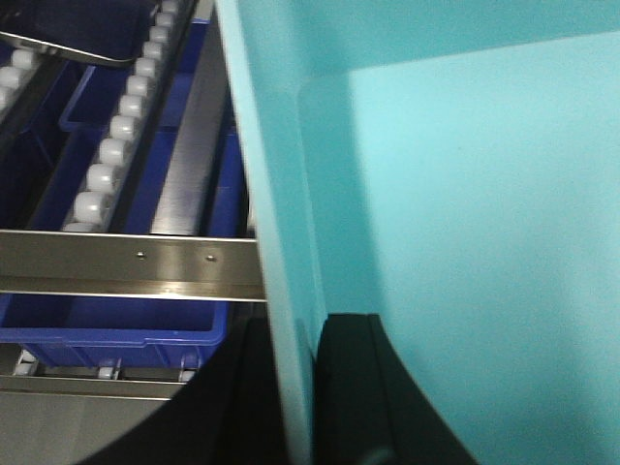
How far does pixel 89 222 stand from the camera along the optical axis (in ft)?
1.309

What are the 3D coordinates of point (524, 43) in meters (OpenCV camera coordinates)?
(0.092, -0.068, 0.194)

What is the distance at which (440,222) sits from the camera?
0.590 feet

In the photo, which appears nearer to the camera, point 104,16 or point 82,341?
point 104,16

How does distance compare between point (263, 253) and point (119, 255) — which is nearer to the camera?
point (263, 253)

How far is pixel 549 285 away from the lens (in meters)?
0.174

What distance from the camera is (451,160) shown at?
0.185 metres

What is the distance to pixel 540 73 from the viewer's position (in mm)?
191

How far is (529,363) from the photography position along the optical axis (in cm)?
16.8

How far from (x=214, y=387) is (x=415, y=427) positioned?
0.032 meters

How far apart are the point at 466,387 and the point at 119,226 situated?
336 mm

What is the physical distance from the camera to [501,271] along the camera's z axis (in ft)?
0.573

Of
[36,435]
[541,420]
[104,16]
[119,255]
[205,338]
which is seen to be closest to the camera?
[541,420]

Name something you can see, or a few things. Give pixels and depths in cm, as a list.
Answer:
- roller track [116, 144]: 45.6 cm

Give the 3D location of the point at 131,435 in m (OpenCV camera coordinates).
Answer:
(-0.023, 0.032, 0.068)

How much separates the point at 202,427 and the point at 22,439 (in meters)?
1.247

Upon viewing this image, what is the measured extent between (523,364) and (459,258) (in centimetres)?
4.2

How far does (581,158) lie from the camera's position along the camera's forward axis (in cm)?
18.3
